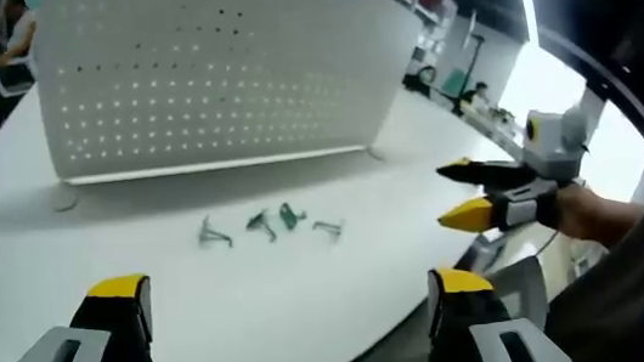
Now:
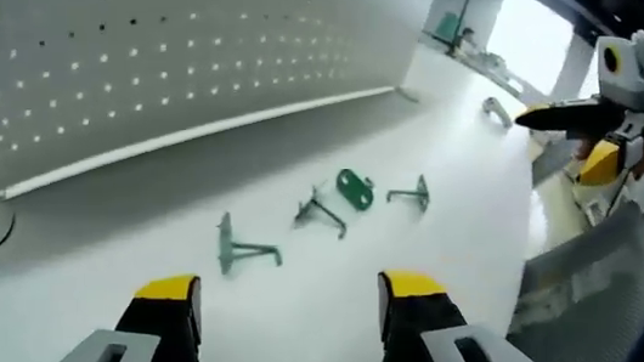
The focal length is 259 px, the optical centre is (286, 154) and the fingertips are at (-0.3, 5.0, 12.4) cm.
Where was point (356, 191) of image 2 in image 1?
[288, 217]
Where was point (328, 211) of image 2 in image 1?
[267, 225]
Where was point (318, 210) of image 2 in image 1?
[262, 224]
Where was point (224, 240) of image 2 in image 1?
[204, 227]
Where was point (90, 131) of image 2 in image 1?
[137, 157]
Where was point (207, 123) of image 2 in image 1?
[213, 161]
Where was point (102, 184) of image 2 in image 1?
[139, 188]
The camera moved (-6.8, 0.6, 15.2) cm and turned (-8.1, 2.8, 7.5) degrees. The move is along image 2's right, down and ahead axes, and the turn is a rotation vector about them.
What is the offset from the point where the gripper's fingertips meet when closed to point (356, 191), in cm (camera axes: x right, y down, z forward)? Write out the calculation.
Same point in image 1: (288, 217)
Lens distortion: small
Without the rotation = (288, 217) rotated by (8.1, -2.8, -7.5) degrees = (281, 179)
Disparity in x = 281 - 356 = -75 px
Pixels from centre = 281 - 286 = -5 px
Depth = (focal length * move right - pixels from centre * move ahead) / disparity = (259 * (-6.8) - (-5) * 15.2) / (-75) = (-1761.2 - (-76)) / (-75) = -1685.2 / (-75) = 22.5 cm
Right of the camera: about 6.3 cm
Down from the camera: about 3.3 cm
Offset = (right, down, depth) - fingertips = (6.3, 3.3, 22.5) - (-0.3, 5.0, 12.4) = (6.6, -1.7, 10.1) cm
Between the fingers? no
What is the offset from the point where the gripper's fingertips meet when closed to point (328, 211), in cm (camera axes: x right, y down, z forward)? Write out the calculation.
Same point in image 1: (267, 225)
Lens distortion: small
Without the rotation = (267, 225) rotated by (8.1, -2.8, -7.5) degrees = (262, 190)
Disparity in x = 262 - 328 = -66 px
Pixels from centre = 262 - 286 = -24 px
Depth = (focal length * move right - pixels from centre * move ahead) / disparity = (259 * (-6.8) - (-24) * 15.2) / (-66) = (-1761.2 - (-364.8)) / (-66) = -1396.4 / (-66) = 21.2 cm
Right of the camera = (x - centre x) * depth / focal length = (328 - 286) * 21.2 / 259 = 3.4 cm
Down from the camera = (y - centre y) * depth / focal length = (211 - 154) * 21.2 / 259 = 4.7 cm
Offset = (right, down, depth) - fingertips = (3.4, 4.7, 21.2) - (-0.3, 5.0, 12.4) = (3.7, -0.3, 8.8) cm
Between the fingers? no
